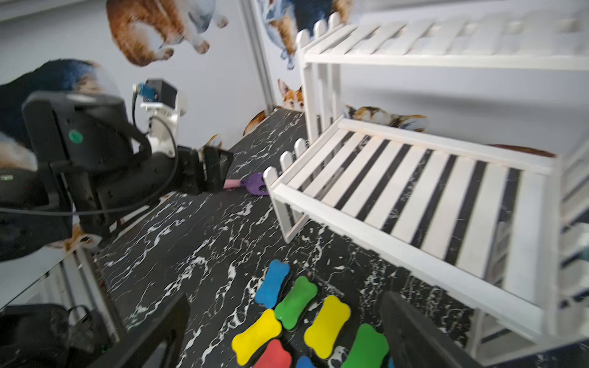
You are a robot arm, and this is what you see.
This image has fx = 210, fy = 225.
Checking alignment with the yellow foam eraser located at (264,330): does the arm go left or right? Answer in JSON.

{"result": "left"}

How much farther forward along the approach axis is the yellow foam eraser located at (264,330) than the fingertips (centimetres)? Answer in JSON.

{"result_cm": 11.8}

